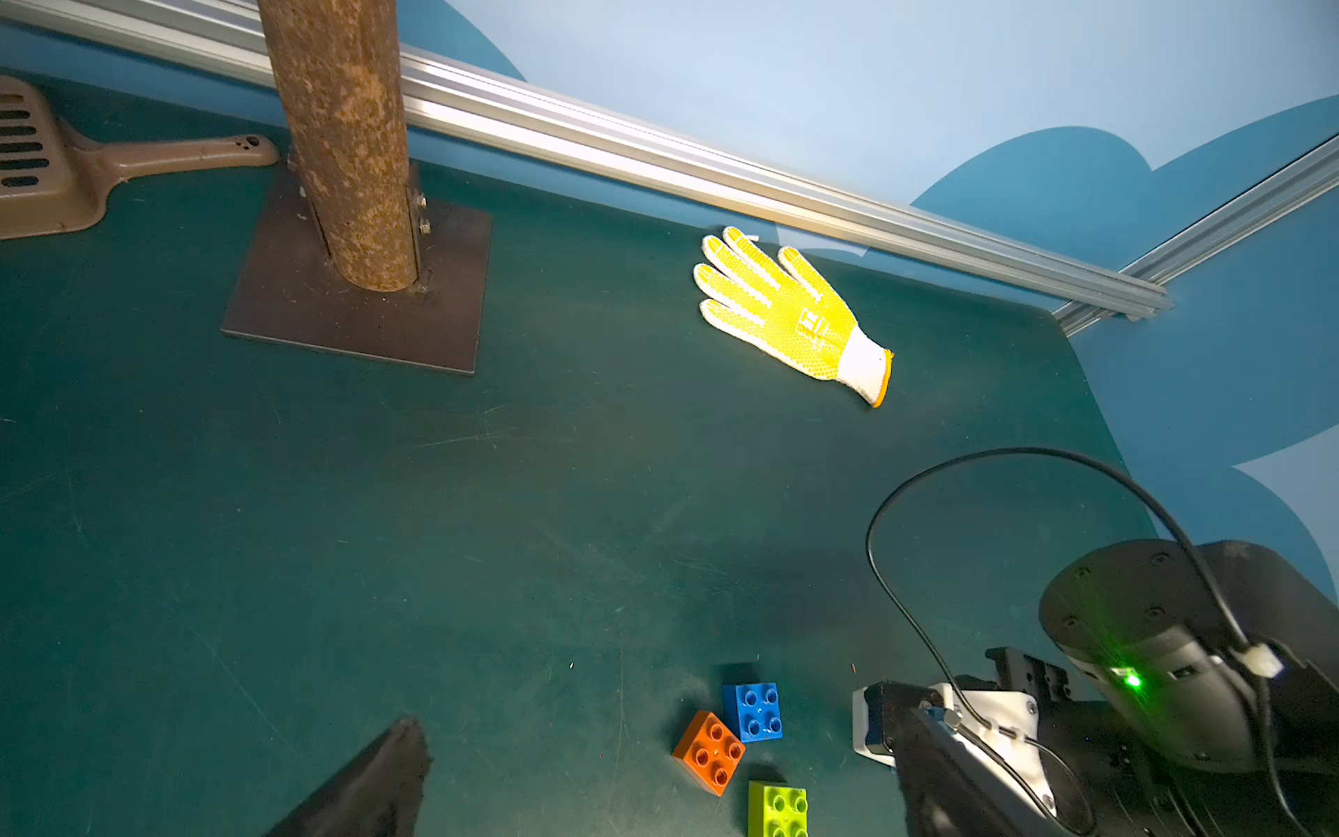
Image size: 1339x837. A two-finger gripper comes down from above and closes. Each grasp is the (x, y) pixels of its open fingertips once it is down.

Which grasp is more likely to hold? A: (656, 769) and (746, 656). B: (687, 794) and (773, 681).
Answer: B

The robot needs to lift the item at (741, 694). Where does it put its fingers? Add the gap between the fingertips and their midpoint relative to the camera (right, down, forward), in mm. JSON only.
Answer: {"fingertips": [[704, 684], [746, 769]], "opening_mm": 54, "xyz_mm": [41, 172, 303]}

